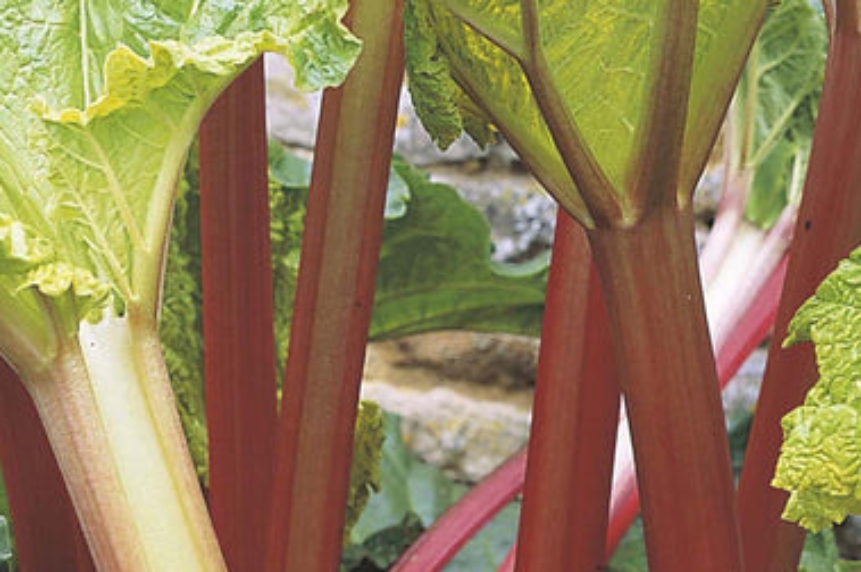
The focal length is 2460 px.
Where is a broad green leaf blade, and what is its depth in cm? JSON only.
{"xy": [403, 296], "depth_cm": 105.0}
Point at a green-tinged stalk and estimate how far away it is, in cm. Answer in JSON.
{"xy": [814, 253], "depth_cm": 71.9}
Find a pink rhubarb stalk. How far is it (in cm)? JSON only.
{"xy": [562, 486], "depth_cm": 72.9}
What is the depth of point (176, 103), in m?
0.600
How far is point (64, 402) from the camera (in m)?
0.606
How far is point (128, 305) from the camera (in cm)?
61.4
